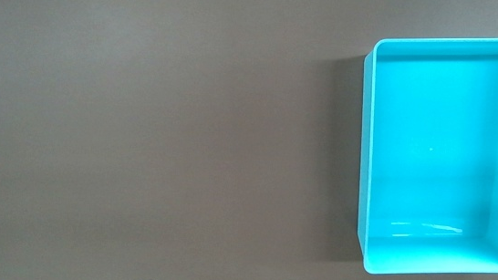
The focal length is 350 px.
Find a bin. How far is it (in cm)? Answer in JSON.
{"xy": [446, 152], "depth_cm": 56.7}
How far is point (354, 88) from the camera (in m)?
0.55
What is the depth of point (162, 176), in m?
0.58
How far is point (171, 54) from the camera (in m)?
0.54
